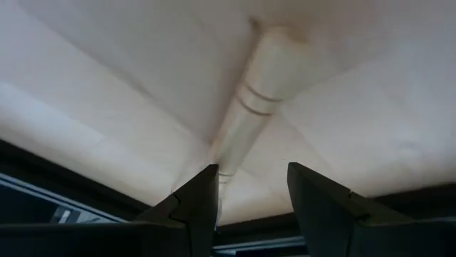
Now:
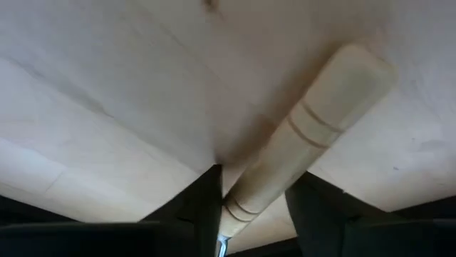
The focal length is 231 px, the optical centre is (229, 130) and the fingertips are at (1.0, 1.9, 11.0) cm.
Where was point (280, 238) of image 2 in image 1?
[276, 211]
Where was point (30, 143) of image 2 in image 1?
[71, 114]
